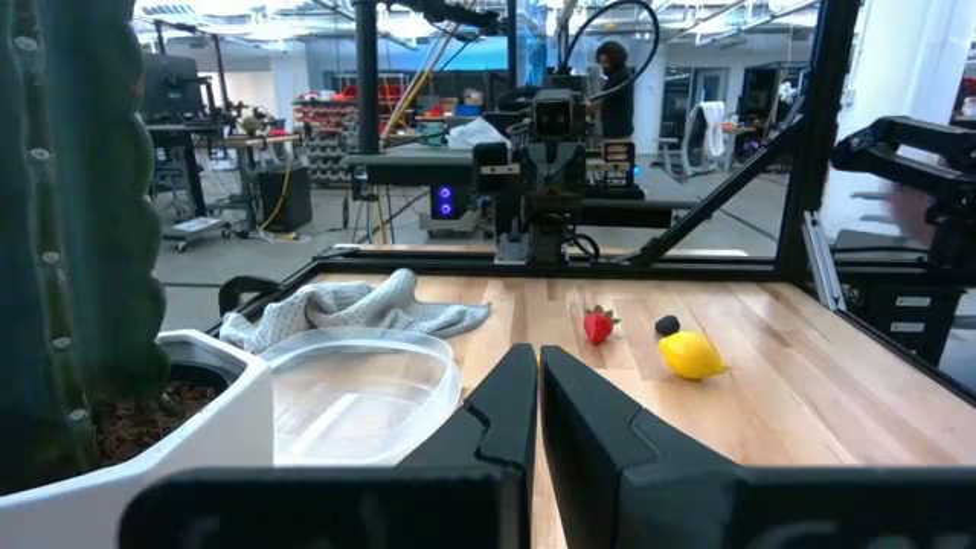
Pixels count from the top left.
Operator: By how much should the gripper move forward to bring its tips level with the yellow lemon, in inches? Just the number.
Robot: 13.6
Operator: For alignment with the yellow lemon, would you move the gripper left or right?
Robot: right
